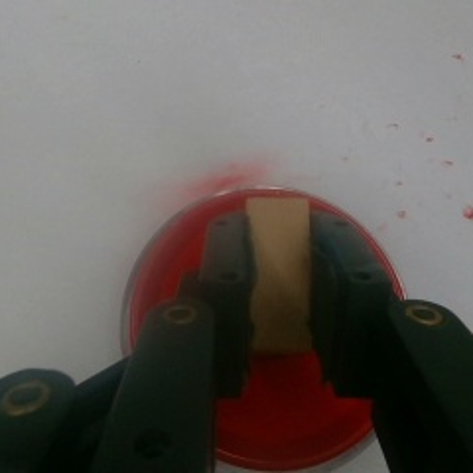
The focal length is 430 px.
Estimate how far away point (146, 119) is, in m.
0.151
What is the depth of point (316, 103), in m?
0.161
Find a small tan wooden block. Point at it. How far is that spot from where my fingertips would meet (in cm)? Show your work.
Where the fingertips would meet: at (275, 261), depth ≈ 11.2 cm
Small tan wooden block: at (278, 215), depth ≈ 10.1 cm
Ahead = object depth − fingertip depth = 10.1 − 11.2 = -1.1 cm
Right of the fingertips ≈ 0.0 cm
Down from the fingertips ≈ -1.1 cm
Total distance = √(ahead² + right² + down²) = √((-1.1)² + 0.0² + (-1.1)²) = 1.6 cm
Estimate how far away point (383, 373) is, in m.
0.074
